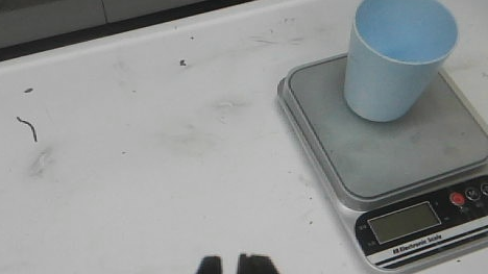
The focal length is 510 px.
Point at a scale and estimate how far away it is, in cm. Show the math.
Pixel: (421, 194)
Edge pixels: (326, 191), (475, 114)
Apparent span = sqrt((475 - 326)**2 + (191 - 114)**2) = 168 px
Actual span ~ 14.7 cm
Distance = focal length * actual span / apparent span = 510 * 14.7 / 168 = 44.6 cm
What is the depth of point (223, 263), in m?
0.40
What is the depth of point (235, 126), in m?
0.47
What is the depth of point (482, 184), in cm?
41.7
